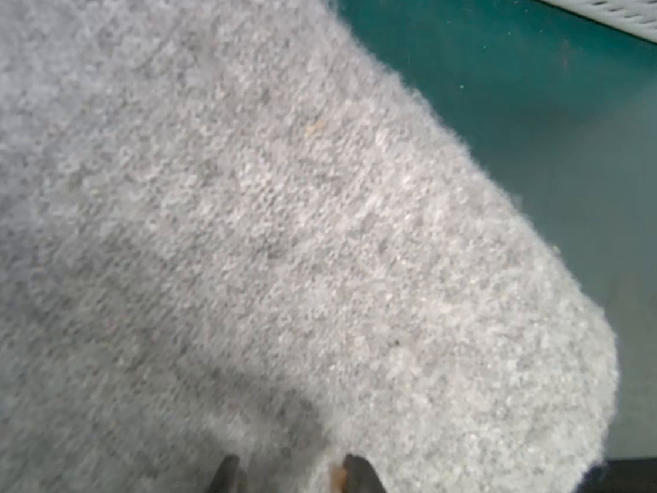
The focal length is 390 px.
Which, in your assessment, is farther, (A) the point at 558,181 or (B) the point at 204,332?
(A) the point at 558,181

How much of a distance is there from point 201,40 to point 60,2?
0.099 feet

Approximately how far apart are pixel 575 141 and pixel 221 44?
164mm

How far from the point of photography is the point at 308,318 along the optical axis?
109 mm

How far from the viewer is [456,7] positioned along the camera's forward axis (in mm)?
159

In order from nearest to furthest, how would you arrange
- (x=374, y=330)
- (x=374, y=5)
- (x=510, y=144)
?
(x=374, y=330) → (x=374, y=5) → (x=510, y=144)

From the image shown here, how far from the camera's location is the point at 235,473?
84 millimetres

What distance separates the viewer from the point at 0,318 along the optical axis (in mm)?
81

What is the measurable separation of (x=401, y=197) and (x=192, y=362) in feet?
0.239

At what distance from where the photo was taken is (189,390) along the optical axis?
0.324 ft

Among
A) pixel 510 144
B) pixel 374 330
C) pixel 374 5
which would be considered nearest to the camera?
pixel 374 330

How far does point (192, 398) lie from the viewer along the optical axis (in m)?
0.099

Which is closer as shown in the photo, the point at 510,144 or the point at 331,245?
the point at 331,245

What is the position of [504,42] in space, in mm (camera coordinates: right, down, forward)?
(71, -78, 170)

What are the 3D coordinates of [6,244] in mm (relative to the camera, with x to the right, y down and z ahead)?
(-69, 0, 80)

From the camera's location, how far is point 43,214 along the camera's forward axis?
3.24 inches

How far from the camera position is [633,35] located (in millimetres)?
202

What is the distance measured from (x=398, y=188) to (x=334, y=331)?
4.3cm

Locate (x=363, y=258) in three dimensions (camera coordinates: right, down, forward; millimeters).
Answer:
(10, 3, 114)

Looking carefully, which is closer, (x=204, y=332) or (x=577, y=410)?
(x=204, y=332)

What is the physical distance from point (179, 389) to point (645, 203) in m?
0.230

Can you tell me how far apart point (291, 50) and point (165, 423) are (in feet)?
0.318

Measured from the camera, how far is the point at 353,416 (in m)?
0.115
